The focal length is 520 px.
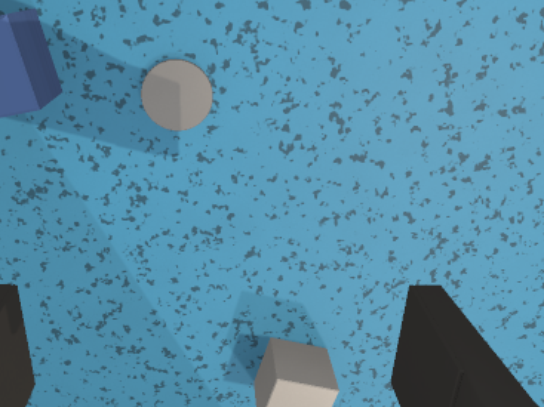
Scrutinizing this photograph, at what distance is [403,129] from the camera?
0.183 meters

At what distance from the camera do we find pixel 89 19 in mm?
157

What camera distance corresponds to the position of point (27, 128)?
169 millimetres

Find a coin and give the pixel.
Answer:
(177, 95)

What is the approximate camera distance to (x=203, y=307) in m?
0.205

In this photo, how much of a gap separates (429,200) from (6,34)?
0.487 ft

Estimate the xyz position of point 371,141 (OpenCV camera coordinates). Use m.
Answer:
(0.034, -0.022, 0.184)

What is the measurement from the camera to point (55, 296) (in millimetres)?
196

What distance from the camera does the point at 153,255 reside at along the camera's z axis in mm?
193

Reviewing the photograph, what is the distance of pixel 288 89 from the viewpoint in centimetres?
17.3

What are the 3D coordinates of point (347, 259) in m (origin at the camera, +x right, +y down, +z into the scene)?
(0.029, 0.022, 0.202)

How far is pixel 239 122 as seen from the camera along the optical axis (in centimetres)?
17.6
